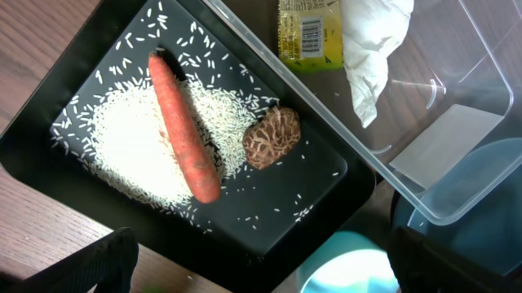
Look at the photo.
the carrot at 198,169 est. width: 22mm
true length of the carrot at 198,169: 132mm
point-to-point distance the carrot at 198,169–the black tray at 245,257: 140mm
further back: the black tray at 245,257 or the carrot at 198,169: the black tray
